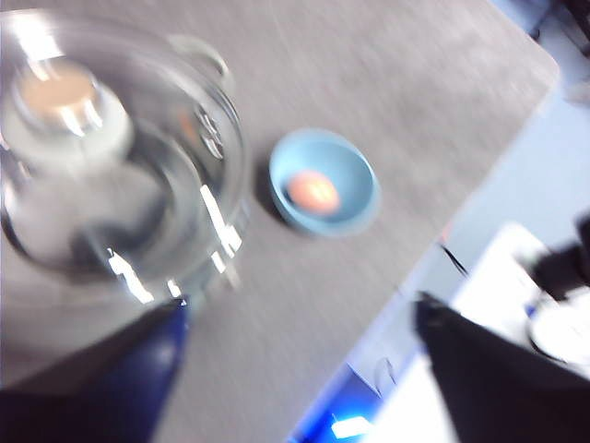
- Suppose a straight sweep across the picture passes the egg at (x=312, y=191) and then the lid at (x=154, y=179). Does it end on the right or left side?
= left
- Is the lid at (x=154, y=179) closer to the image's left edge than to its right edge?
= yes
